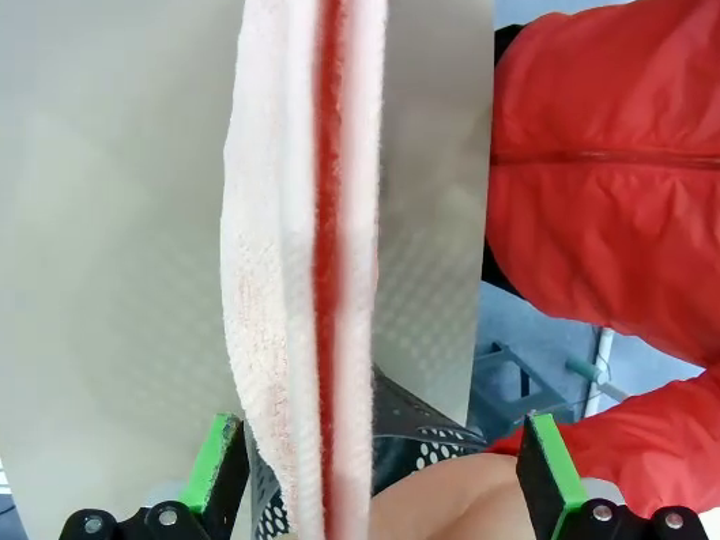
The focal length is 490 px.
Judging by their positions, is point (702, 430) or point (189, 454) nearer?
point (702, 430)

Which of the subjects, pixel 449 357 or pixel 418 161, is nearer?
pixel 418 161

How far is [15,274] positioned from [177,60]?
0.274 metres

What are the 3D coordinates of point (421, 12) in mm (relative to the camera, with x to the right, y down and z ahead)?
(68, -291, 501)

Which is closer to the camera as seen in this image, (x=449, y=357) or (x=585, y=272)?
(x=585, y=272)

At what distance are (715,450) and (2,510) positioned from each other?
2.058 metres

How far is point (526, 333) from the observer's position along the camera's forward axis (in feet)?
5.716

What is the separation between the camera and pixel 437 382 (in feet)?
1.961

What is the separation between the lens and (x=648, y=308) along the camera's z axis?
395mm

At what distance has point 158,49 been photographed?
42.9 centimetres

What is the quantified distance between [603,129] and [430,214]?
22.0 centimetres

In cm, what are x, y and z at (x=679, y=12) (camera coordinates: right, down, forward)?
(27.3, -22.7, 31.8)

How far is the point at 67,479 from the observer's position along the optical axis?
473 millimetres

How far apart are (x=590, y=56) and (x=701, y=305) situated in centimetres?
25.8

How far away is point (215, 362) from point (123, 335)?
4.11 inches

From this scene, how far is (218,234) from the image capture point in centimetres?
48.4

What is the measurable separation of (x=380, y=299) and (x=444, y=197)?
13.7 cm

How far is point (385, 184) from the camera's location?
528 millimetres

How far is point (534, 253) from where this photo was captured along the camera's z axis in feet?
1.775

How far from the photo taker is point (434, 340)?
58.4cm

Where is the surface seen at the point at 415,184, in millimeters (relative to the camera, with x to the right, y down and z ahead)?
(62, -95, 539)

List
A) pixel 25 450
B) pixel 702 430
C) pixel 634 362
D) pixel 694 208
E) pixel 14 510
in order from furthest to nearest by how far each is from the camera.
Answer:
pixel 634 362 > pixel 14 510 > pixel 25 450 > pixel 694 208 > pixel 702 430

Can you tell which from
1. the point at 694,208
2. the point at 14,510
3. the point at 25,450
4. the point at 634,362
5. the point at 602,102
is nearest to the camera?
the point at 694,208
